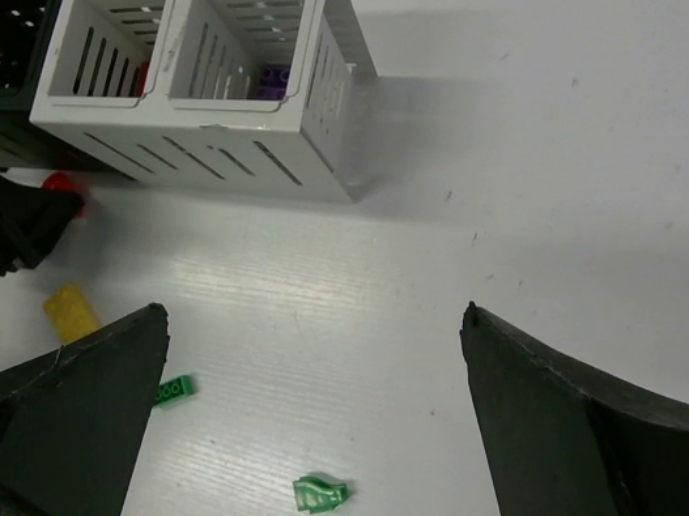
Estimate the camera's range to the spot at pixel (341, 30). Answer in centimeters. I'd say 34 cm.
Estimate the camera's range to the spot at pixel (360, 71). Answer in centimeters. I'd say 40 cm.
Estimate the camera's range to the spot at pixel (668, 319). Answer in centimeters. I'd say 32 cm.
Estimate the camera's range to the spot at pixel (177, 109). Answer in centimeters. I'd say 29 cm.
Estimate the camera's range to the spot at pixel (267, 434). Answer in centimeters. I'd say 37 cm.
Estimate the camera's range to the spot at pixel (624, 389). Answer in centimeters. I'd say 9 cm.
